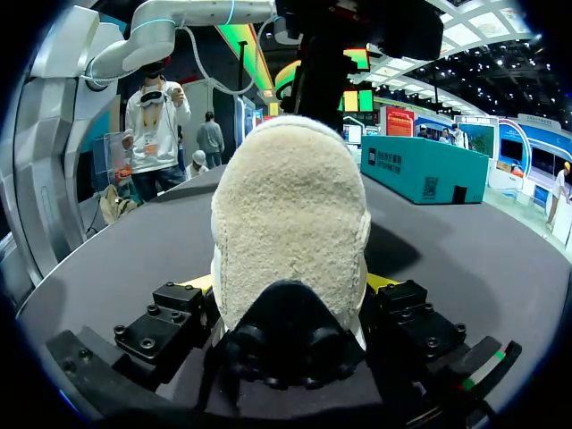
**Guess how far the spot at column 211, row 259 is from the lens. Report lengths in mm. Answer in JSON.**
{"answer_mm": 185}

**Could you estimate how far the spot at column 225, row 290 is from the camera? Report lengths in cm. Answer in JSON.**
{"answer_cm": 6.3}

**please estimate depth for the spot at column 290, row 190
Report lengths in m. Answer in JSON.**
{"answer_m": 0.062}

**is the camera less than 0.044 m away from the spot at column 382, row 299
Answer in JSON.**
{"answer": false}

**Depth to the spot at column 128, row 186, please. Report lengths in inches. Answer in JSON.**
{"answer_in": 67.3}

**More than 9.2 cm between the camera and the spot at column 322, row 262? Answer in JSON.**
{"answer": false}

